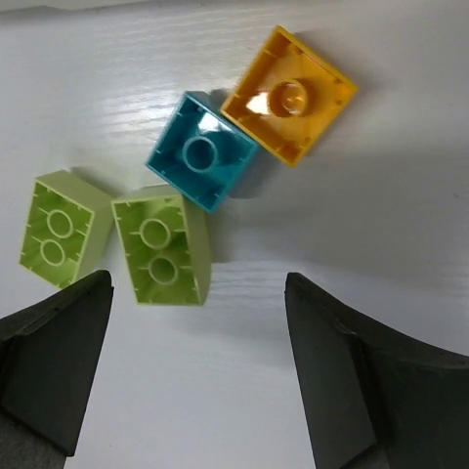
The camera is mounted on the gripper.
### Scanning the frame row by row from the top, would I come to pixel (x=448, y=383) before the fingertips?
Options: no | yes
no

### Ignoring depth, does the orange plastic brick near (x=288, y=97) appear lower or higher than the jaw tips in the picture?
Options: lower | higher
higher

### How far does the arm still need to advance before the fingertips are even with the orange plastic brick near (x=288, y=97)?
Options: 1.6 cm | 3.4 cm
3.4 cm

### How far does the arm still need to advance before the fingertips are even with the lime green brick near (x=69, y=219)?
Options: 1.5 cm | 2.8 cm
2.8 cm

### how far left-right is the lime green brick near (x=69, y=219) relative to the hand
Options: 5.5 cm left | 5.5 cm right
5.5 cm left

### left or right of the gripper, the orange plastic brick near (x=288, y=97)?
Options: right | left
right

